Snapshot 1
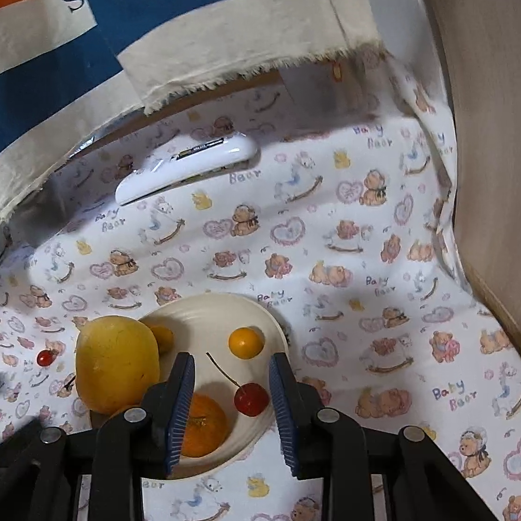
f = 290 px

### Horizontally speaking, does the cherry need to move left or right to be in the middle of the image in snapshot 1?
right

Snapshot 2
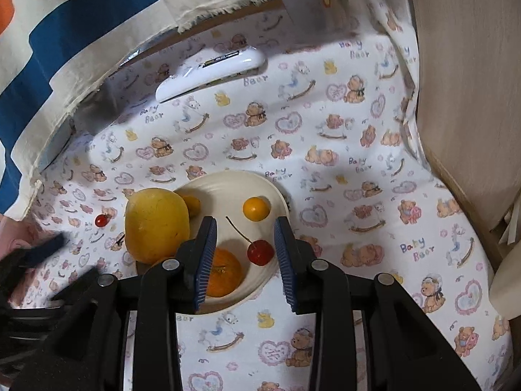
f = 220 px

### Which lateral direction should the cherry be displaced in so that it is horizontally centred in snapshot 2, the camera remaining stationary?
right

